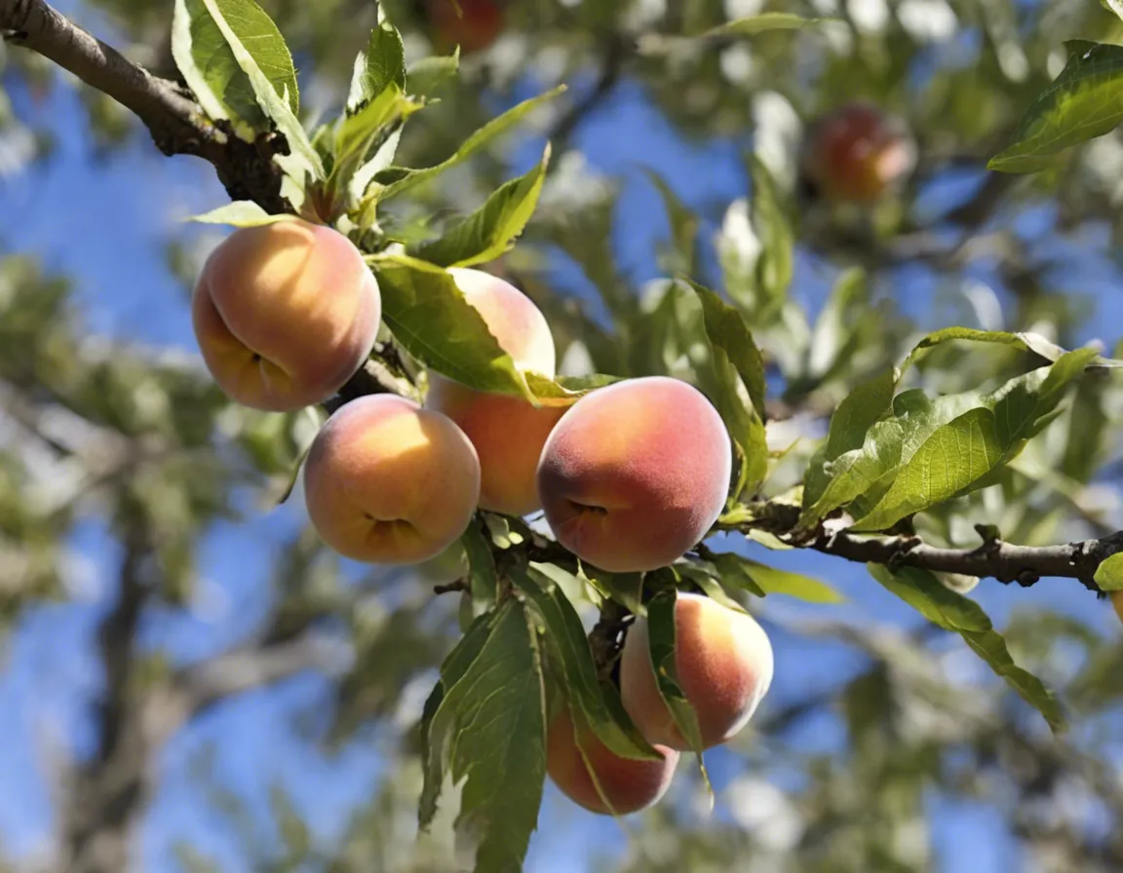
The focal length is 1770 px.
### Does the green leaf near (937, 452) stretch wider than 8.3 centimetres? Write 1 for yes and 0 for no.
0

### Longest side of the green leaf near (937, 452) — how long? Use centimeters. Round it.
12

### What is the distance between the camera and the sunlit leaf near (489, 223)? Use centimeters. Round it.
62

